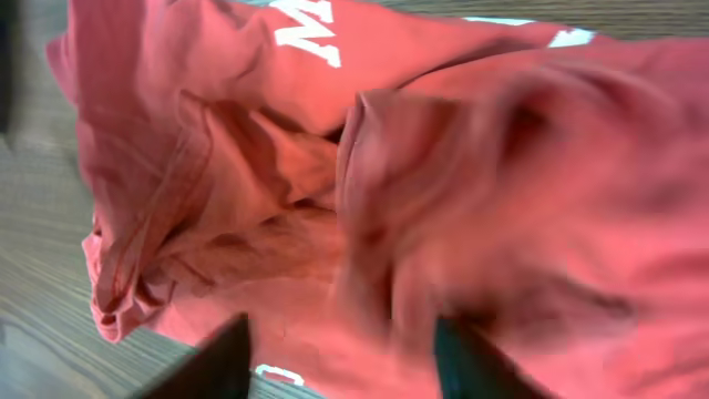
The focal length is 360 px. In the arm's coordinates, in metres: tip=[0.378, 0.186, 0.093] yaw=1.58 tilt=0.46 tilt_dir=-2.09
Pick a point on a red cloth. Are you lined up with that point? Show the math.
Red cloth: at (213, 87)
Going straight down, the gripper lands at: (424, 236)
Error right in the image ≈ -0.125 m
Error up in the image ≈ 0.074 m
Image right, in the arm's axes = (cos(yaw), sin(yaw)) = (cos(1.58), sin(1.58)) = (-0.009, 1.000)
Image up, in the arm's axes = (-sin(yaw), cos(yaw)) = (-1.000, -0.009)
Move = error right × image right + error up × image up = -0.125 × (-0.009, 1.000) + 0.074 × (-1.000, -0.009) = (-0.073, -0.126) m
Goal = tip + move = (0.378, 0.186) + (-0.073, -0.126) = (0.305, 0.060) m
Distance to move = √((-0.073)² + (-0.126)²) = 0.146 m
Lined up (within 0.02 m)? 0.146 ≥ 0.02, so no
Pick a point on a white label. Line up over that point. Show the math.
White label: at (294, 37)
Going straight down, the gripper lands at: (424, 236)
Error right in the image ≈ -0.067 m
Error up in the image ≈ 0.096 m
Image right, in the arm's axes = (cos(yaw), sin(yaw)) = (cos(1.58), sin(1.58)) = (-0.009, 1.000)
Image up, in the arm's axes = (-sin(yaw), cos(yaw)) = (-1.000, -0.009)
Move = error right × image right + error up × image up = -0.067 × (-0.009, 1.000) + 0.096 × (-1.000, -0.009) = (-0.095, -0.068) m
Goal = tip + move = (0.378, 0.186) + (-0.095, -0.068) = (0.283, 0.118) m
Distance to move = √((-0.095)² + (-0.068)²) = 0.117 m
Lined up to begin with (within 0.02 m)? 0.117 ≥ 0.02, so no
